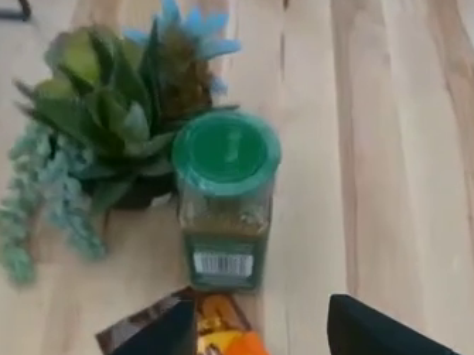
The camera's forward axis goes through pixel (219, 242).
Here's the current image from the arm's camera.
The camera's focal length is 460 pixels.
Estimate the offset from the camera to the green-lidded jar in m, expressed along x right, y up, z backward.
[0.003, 0.040, -0.188]

